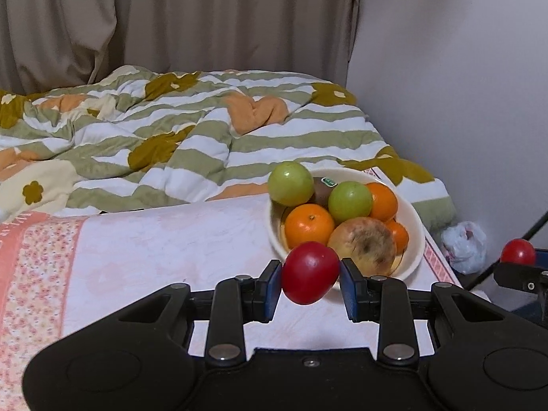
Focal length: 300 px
The bowl at (406,262) is fixed. To meet it, should the small red tomato at (311,267) go farther from the camera or closer to the camera? Choose one of those two.
(a) closer (b) farther
Answer: b
in the picture, is the small red tomato at (311,267) down or up relative to the kiwi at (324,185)?
(a) up (b) down
Answer: b
Which way should someone move the bowl at (406,262) so it appears centred left-to-right in the photo, with the camera unchanged?
(a) left (b) right
Answer: a
